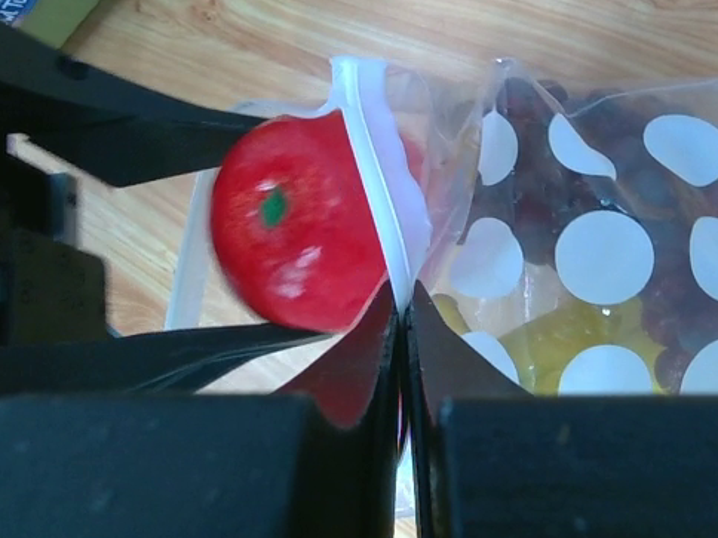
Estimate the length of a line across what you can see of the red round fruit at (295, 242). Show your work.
Physical size ≈ 6.6 cm
Endpoints: (260, 124), (321, 331)
Size in pixels = √((321 − 260)² + (331 − 124)²) = 216 px
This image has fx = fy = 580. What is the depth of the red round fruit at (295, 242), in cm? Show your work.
Depth = focal length × physical size / size in pixels = 580 × 6.6 / 216 = 17.7 cm
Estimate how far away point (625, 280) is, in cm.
18.5
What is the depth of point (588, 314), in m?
0.182
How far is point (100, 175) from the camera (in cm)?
20.5
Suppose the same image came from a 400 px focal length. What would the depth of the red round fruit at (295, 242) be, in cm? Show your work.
Depth = focal length × physical size / size in pixels = 400 × 6.6 / 216 = 12.2 cm
